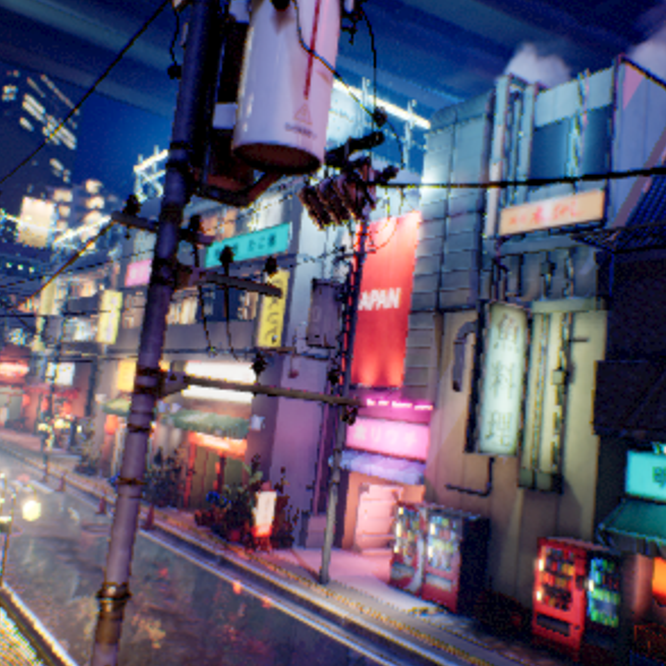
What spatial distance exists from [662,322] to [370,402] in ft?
38.0

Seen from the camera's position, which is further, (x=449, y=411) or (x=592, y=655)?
(x=449, y=411)

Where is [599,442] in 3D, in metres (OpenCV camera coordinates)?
(5.54, 2.26, 15.16)

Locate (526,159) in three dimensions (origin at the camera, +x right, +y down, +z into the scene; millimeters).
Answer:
(4722, -4231, 17562)

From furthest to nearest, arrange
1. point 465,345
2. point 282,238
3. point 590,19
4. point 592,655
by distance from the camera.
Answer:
point 590,19, point 282,238, point 465,345, point 592,655

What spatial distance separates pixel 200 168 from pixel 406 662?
10333mm

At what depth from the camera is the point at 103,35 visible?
41.9m

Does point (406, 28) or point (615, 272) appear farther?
point (406, 28)

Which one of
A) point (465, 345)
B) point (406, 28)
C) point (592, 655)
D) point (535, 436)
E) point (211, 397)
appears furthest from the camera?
point (406, 28)

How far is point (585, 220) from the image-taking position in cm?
1582

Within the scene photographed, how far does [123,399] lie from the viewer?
3223 centimetres

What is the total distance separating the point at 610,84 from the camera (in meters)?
16.2

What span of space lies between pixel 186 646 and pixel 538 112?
14.2 meters

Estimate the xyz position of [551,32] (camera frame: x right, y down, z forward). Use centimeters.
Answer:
(1051, -1443, 3451)

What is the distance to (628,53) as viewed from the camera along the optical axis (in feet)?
120

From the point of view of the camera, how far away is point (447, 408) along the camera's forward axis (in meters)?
18.7

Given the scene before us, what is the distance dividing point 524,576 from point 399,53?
29.5 m

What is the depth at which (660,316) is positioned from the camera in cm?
1143

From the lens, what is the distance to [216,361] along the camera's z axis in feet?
85.3

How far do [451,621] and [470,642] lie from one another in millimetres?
1408

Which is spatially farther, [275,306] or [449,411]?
[275,306]

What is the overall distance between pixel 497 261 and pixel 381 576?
867 centimetres

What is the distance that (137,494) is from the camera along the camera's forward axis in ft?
19.6
